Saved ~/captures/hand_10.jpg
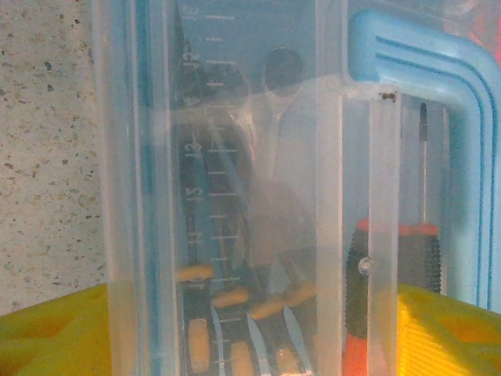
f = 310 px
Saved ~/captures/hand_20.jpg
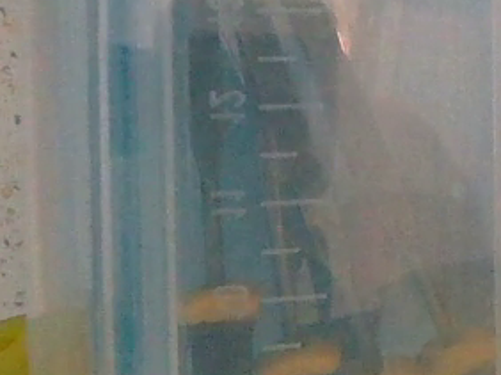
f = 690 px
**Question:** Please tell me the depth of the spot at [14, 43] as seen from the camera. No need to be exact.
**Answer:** Approximately 0.19 meters

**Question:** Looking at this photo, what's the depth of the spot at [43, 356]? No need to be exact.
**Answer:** Approximately 0.09 meters

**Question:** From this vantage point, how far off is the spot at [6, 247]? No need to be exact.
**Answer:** Approximately 0.20 meters

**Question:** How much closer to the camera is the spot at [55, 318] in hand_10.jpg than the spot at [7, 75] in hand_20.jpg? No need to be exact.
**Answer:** 0.12 meters

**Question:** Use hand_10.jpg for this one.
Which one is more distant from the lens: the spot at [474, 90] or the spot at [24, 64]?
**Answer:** The spot at [24, 64]

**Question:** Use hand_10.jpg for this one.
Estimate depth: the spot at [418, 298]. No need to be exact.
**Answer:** Approximately 0.08 meters

